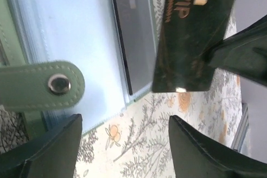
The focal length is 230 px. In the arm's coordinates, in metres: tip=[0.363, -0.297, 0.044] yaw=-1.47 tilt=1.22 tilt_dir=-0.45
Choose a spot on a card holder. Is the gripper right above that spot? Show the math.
Card holder: pixel (6, 26)
Spot straight below the gripper: (98, 116)
Error right in the image ≈ -0.061 m
Error up in the image ≈ 0.048 m
Image right, in the arm's axes = (cos(yaw), sin(yaw)) = (cos(-1.47), sin(-1.47)) = (0.101, -0.995)
Image up, in the arm's axes = (-sin(yaw), cos(yaw)) = (0.995, 0.101)
Move = error right × image right + error up × image up = -0.061 × (0.101, -0.995) + 0.048 × (0.995, 0.101) = (0.042, 0.066) m
New position = tip + move = (0.363, -0.297) + (0.042, 0.066) = (0.405, -0.231) m
Distance to move = √(0.042² + 0.066²) = 0.078 m
Lined up (within 0.02 m)? 0.078 ≥ 0.02, so no
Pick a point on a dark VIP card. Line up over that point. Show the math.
Dark VIP card: pixel (193, 34)
Spot straight below the gripper: (98, 116)
Error right in the image ≈ 0.043 m
Error up in the image ≈ 0.060 m
Image right, in the arm's axes = (cos(yaw), sin(yaw)) = (cos(-1.47), sin(-1.47)) = (0.101, -0.995)
Image up, in the arm's axes = (-sin(yaw), cos(yaw)) = (0.995, 0.101)
Move = error right × image right + error up × image up = 0.043 × (0.101, -0.995) + 0.060 × (0.995, 0.101) = (0.064, -0.037) m
New position = tip + move = (0.363, -0.297) + (0.064, -0.037) = (0.427, -0.334) m
Distance to move = √(0.064² + (-0.037)²) = 0.074 m
Lined up already (within 0.02 m)? 0.074 ≥ 0.02, so no
